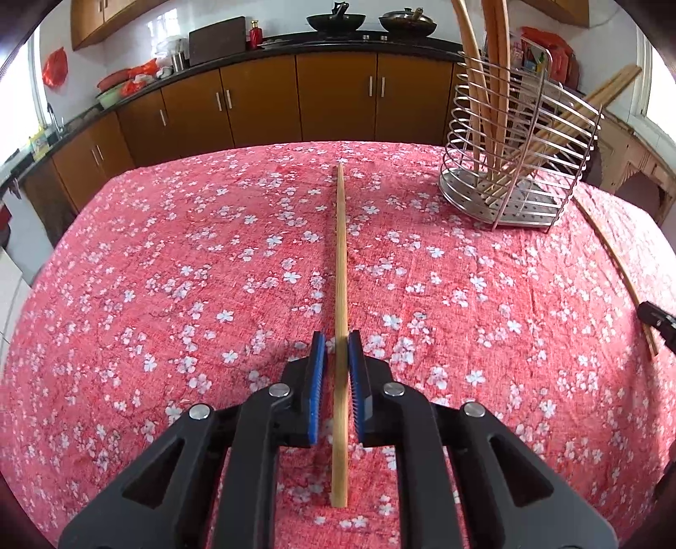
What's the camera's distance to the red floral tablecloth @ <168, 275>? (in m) about 0.163 meters
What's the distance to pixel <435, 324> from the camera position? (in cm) about 13.7 centimeters
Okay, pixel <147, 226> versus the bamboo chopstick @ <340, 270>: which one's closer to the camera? the bamboo chopstick @ <340, 270>
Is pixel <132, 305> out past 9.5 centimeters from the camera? yep
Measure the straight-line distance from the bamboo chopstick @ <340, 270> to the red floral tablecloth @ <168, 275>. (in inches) about 4.9 inches
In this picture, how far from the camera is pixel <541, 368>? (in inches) about 4.4 inches
